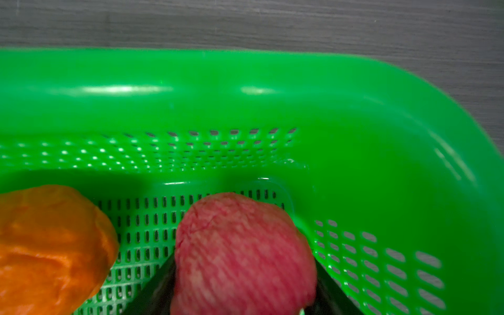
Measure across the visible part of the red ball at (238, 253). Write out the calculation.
Physical span ≈ 5.9 cm
Edge pixels: (174, 253), (311, 253)
Span in the image = 311 - 174 = 137 px
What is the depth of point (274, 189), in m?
0.134
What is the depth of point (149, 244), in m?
0.127
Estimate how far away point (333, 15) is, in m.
0.154
